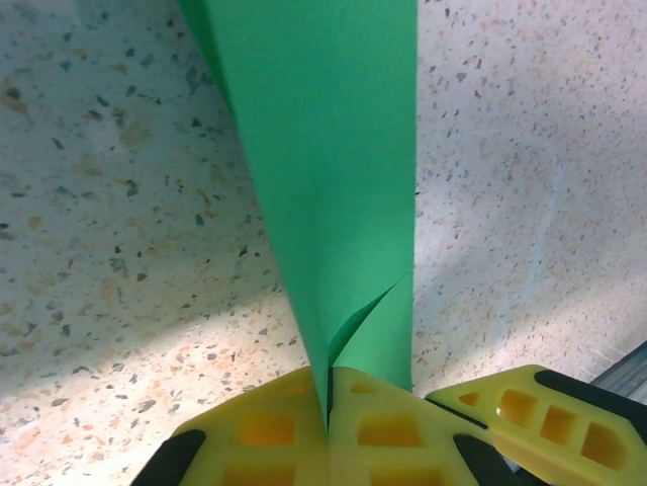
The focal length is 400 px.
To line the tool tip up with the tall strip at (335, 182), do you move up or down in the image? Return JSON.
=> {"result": "up"}
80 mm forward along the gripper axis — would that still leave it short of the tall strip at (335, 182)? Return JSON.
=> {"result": false}
